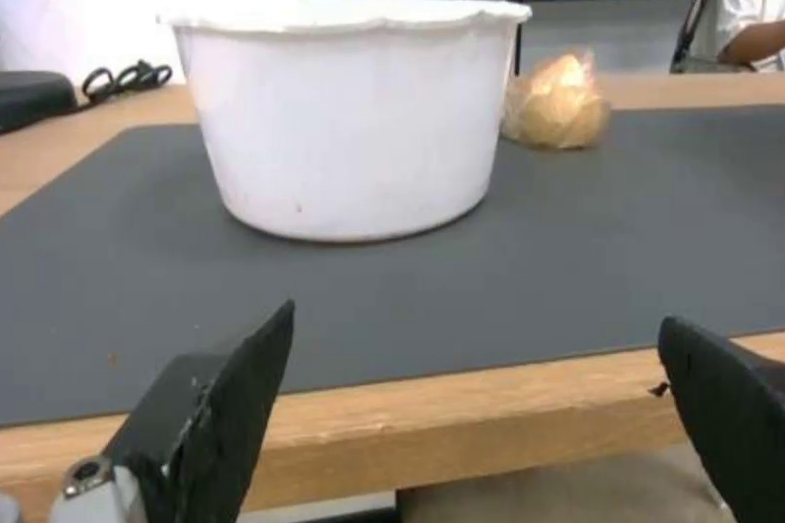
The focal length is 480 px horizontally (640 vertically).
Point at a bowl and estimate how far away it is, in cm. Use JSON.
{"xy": [350, 113], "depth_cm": 24.8}
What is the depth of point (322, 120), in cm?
24.7
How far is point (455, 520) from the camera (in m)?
1.144
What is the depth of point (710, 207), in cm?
34.2
